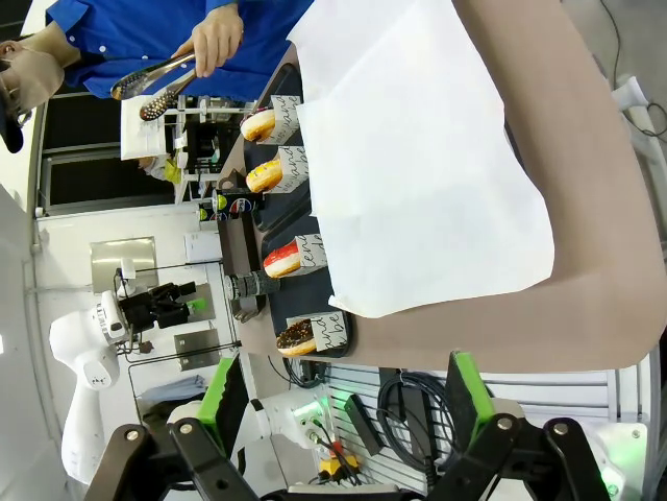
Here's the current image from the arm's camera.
Question: how far behind the point at (400, 225), depth-wise, is the point at (213, 281)?
A: 6.92 meters
B: 2.19 meters
C: 3.89 meters
D: 12.31 meters
Answer: C

Question: the point at (22, 293) further from lens than the point at (383, 244)
A: No
B: Yes
Answer: B

Question: which is deeper the point at (493, 101) or the point at (31, 391)
A: the point at (493, 101)
B: the point at (31, 391)
Answer: B

